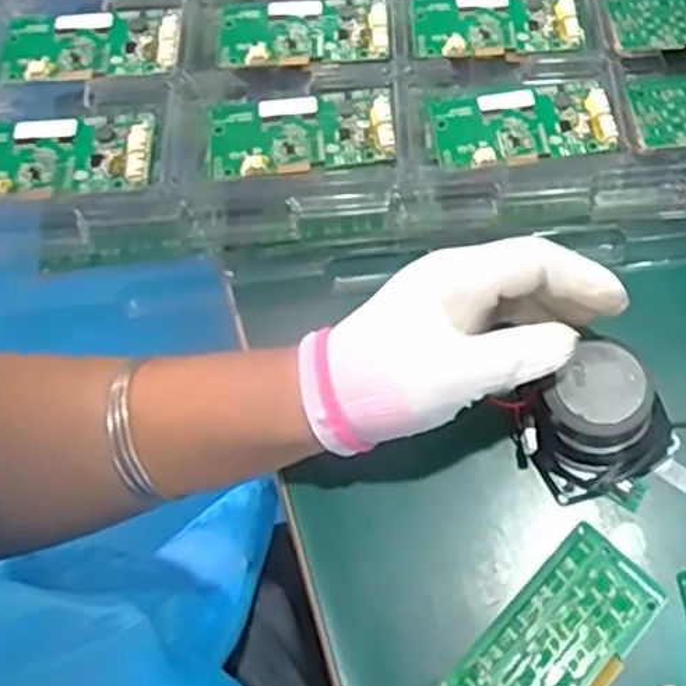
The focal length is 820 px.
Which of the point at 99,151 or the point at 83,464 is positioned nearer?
the point at 83,464

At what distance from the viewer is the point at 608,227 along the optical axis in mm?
408

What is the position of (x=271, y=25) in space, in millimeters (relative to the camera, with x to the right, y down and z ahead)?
(-40, -181, 465)

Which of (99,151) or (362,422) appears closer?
(362,422)

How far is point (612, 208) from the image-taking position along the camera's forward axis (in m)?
0.404

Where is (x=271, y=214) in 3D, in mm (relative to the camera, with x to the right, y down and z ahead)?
(-34, -67, 426)

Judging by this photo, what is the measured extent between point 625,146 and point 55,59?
31.1cm

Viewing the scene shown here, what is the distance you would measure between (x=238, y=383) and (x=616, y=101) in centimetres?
23.9

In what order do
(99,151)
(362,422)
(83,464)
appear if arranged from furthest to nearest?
(99,151)
(83,464)
(362,422)

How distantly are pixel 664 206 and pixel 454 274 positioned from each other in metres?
0.139

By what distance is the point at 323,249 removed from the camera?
1.406ft

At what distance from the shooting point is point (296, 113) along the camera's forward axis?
1.443ft

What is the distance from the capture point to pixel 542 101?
0.423 metres

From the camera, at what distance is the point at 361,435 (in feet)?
1.158

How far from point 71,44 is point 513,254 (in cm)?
28.8

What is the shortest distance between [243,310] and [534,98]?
189 millimetres

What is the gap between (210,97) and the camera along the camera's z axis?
0.452m

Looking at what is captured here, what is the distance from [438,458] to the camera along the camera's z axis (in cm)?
39.2

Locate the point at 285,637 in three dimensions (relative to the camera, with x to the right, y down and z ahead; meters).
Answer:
(-0.027, 0.161, 0.508)

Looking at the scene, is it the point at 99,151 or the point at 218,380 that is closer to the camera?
the point at 218,380

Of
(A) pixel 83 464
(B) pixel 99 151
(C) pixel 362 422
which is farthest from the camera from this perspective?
(B) pixel 99 151

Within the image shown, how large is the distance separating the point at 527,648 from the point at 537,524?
7.2 centimetres

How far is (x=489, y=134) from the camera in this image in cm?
41.8
